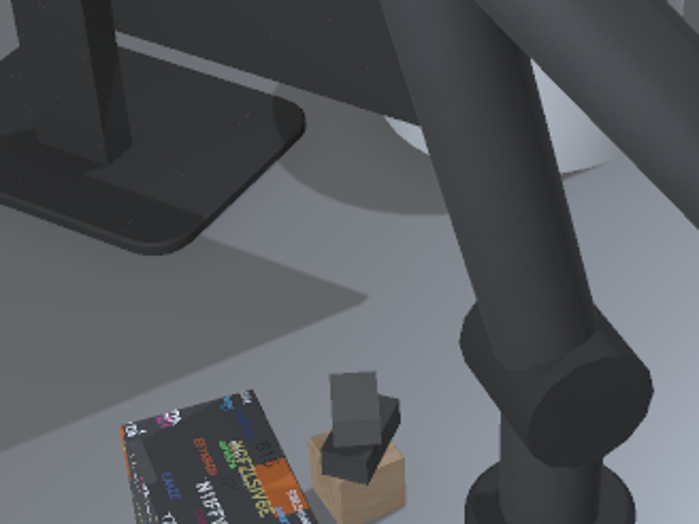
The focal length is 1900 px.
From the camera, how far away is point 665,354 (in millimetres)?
1044

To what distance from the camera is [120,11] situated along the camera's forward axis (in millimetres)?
1142

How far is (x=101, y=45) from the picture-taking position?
114.4cm

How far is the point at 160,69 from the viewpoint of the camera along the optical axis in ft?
4.17

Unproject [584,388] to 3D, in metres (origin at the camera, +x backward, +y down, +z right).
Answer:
(-0.819, 0.055, 0.102)

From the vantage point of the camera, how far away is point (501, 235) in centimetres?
76.5

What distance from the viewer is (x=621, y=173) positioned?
1175mm

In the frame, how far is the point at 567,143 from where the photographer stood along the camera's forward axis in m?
1.16

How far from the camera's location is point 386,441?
3.094 ft

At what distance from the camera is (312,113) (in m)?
1.24

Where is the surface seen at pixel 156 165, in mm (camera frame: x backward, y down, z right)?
(-1187, -60, -119)
